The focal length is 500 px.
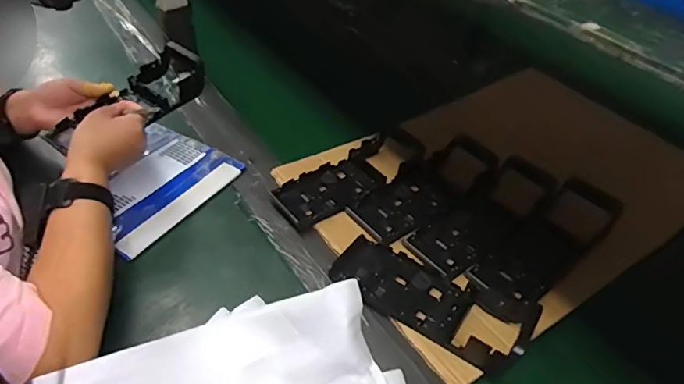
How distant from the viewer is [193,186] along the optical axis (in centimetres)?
68.7

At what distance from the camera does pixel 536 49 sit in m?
1.348

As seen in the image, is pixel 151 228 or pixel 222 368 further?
pixel 151 228

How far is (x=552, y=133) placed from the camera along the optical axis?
0.710 meters

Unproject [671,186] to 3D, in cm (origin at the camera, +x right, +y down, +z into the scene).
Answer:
(43.5, -0.8, 65.4)

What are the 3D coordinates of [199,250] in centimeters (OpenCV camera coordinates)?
(-17.7, 7.3, 61.4)

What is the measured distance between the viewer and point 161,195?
67.1cm

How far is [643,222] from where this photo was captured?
25.02 inches

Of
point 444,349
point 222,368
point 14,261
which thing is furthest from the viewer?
point 14,261

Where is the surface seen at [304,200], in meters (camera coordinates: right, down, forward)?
(-0.049, 0.011, 0.660)

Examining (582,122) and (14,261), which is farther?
(582,122)

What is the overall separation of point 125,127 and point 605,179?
622mm

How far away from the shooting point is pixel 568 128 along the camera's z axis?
0.709 metres

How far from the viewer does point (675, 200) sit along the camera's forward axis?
644 millimetres

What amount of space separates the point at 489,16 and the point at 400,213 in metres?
0.953

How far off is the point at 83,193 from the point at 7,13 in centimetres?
21.8

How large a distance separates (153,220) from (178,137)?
0.617 feet

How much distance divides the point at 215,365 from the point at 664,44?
3.938 ft

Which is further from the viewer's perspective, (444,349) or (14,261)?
(14,261)

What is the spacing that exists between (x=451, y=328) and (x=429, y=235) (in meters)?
0.137

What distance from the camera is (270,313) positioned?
42.0 centimetres

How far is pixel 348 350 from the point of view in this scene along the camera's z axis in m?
0.409

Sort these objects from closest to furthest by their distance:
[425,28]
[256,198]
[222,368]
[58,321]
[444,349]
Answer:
[222,368] < [58,321] < [444,349] < [256,198] < [425,28]
